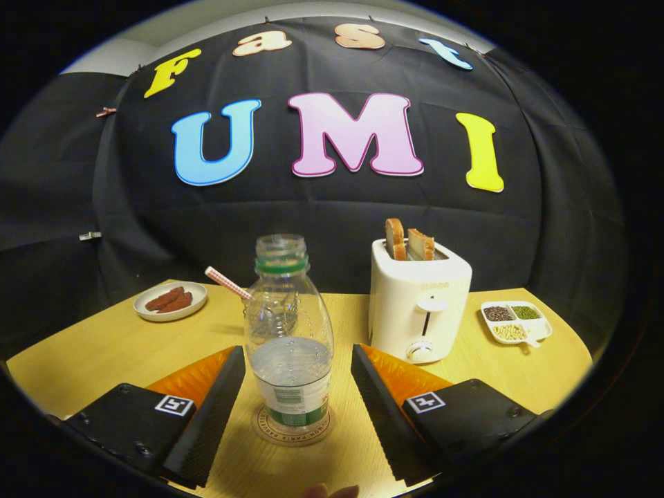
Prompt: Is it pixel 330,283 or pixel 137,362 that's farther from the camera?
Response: pixel 330,283

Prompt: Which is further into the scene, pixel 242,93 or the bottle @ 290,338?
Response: pixel 242,93

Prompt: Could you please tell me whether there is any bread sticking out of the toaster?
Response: Yes, there is.

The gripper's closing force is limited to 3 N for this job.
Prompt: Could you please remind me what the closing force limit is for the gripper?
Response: 3 N

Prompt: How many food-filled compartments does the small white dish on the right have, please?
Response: Three compartments

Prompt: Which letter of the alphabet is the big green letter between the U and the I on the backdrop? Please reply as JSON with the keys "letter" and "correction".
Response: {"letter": "M", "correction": "The letter is pinkish purple, not green."}

